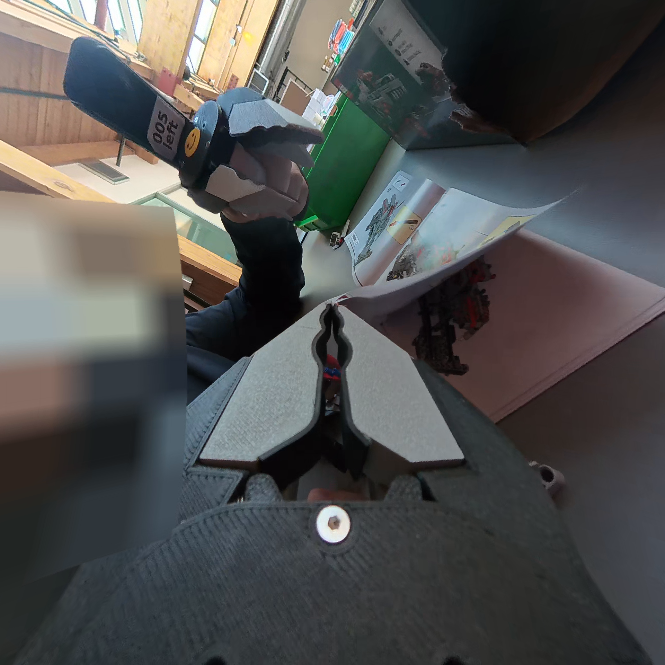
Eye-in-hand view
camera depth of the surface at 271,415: 8 centimetres
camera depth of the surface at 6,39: 249 centimetres
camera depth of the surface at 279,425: 7 centimetres
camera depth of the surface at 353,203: 53 centimetres
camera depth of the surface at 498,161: 23 centimetres
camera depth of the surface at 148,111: 23 centimetres
